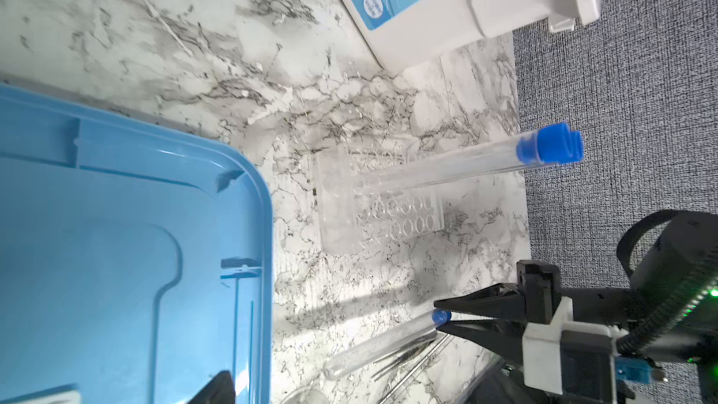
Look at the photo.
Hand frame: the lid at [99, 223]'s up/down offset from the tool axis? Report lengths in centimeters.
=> up 2.4
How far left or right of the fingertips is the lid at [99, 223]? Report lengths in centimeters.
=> left 11.9
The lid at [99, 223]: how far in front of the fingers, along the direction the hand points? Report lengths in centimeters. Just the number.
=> 6.2
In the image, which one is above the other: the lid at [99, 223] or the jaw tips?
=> the lid at [99, 223]
